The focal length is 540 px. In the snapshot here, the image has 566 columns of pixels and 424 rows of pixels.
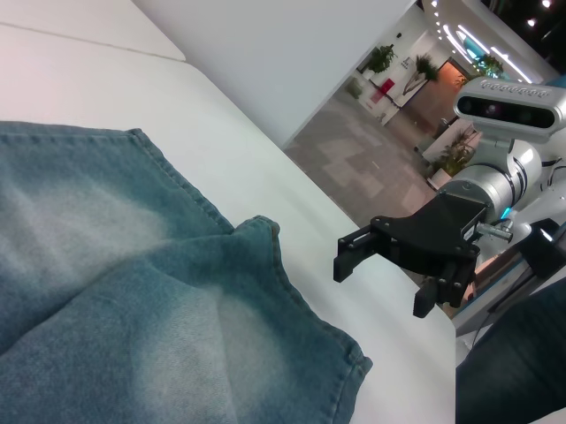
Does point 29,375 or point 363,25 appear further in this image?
point 363,25

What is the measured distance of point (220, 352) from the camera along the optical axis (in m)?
0.328

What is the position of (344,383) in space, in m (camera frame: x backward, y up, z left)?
(-0.442, -0.138, -0.055)

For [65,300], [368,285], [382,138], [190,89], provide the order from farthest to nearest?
[382,138], [190,89], [368,285], [65,300]

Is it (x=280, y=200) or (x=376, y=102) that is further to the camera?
(x=376, y=102)

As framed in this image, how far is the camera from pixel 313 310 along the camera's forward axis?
515mm

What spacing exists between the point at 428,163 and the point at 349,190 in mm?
3329

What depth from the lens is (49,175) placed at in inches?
14.84

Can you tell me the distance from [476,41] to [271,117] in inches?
227.64

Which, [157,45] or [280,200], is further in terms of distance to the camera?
[157,45]

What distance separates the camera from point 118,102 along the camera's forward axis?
561mm

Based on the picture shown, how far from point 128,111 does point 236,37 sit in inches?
14.26

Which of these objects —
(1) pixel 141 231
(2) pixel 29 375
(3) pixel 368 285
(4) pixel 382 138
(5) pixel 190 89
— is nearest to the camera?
(2) pixel 29 375

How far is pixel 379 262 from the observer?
2.521 feet

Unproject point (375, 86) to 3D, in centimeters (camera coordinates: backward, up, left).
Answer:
(-636.8, 151.9, -116.1)

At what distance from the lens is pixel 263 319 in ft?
1.411

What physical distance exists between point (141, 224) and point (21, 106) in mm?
135

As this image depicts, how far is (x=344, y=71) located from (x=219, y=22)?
0.215 metres

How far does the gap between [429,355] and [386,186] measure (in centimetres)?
367.1

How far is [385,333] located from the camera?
1.933ft

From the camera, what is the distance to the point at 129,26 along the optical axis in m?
0.797

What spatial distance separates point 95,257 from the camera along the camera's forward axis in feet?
1.126

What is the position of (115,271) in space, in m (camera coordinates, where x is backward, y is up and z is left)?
(-0.307, -0.032, 0.091)
